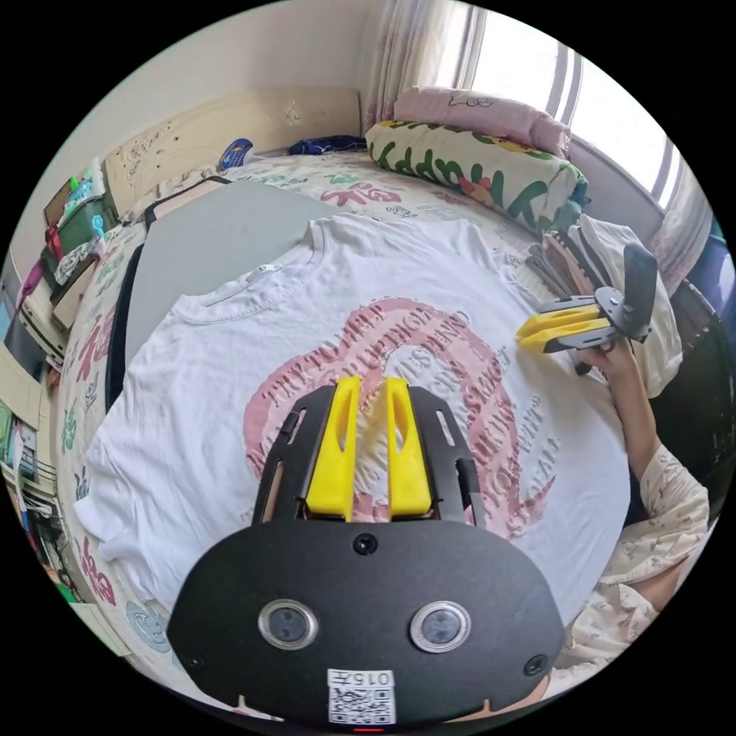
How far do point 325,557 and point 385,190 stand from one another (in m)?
0.775

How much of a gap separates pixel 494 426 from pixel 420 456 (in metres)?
0.159

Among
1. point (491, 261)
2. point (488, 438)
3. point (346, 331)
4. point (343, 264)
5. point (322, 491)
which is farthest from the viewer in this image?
point (491, 261)

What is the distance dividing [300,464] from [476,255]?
0.466 m

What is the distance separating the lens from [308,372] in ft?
0.672

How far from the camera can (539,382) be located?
224mm

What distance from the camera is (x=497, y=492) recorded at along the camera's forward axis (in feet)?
0.539

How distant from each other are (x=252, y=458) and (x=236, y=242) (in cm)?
39.0

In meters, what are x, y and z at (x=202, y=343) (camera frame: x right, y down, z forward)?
(-0.202, -0.038, 0.209)

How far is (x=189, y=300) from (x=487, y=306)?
430 mm

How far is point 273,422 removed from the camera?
0.592 feet

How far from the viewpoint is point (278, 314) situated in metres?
0.235

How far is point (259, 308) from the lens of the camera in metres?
0.237

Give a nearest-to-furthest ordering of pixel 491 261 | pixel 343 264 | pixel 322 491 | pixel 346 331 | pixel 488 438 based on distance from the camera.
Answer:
pixel 322 491, pixel 488 438, pixel 346 331, pixel 343 264, pixel 491 261

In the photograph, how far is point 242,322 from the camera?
8.92 inches

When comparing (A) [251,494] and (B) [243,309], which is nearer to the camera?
(A) [251,494]

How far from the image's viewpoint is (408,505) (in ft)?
0.200

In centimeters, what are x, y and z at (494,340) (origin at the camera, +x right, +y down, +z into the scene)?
(15.6, -4.4, 24.5)

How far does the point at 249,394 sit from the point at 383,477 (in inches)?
5.73

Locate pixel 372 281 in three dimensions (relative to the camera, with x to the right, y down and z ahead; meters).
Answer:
(0.002, -0.124, 0.269)

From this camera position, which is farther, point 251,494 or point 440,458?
point 251,494

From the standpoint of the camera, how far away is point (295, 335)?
22.4 cm
